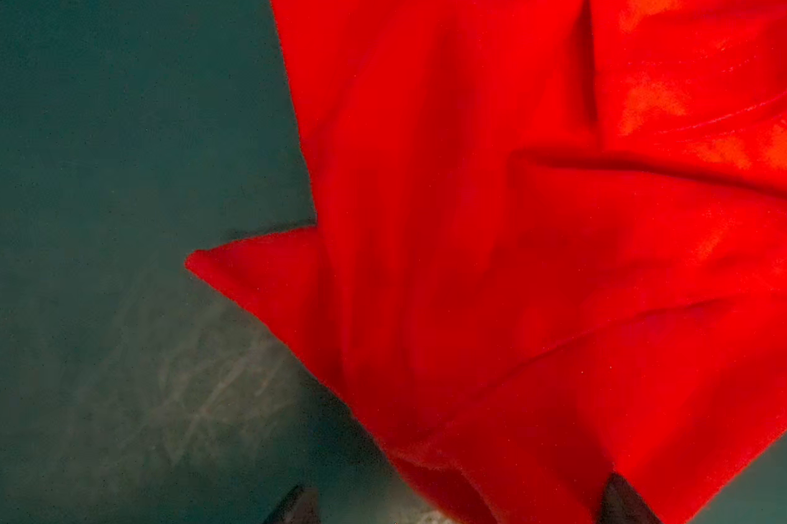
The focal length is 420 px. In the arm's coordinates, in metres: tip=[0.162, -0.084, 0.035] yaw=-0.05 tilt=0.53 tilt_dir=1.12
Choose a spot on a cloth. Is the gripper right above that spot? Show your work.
Cloth: pixel (675, 89)
Going straight down, the gripper lands at: (445, 467)
Error right in the picture ≈ 0.066 m
Error up in the picture ≈ 0.088 m
Picture right, in the arm's axes = (cos(yaw), sin(yaw)) = (cos(-0.05), sin(-0.05)) = (0.999, -0.050)
Picture up, in the arm's axes = (-sin(yaw), cos(yaw)) = (0.050, 0.999)
Move = error right · picture right + error up · picture up = 0.066 · (0.999, -0.050) + 0.088 · (0.050, 0.999) = (0.070, 0.085) m
Goal = tip + move = (0.162, -0.084) + (0.070, 0.085) = (0.232, 0.001) m
Distance to move = √(0.070² + 0.085²) = 0.110 m
Lined up (within 0.02 m)? 0.110 ≥ 0.02, so no
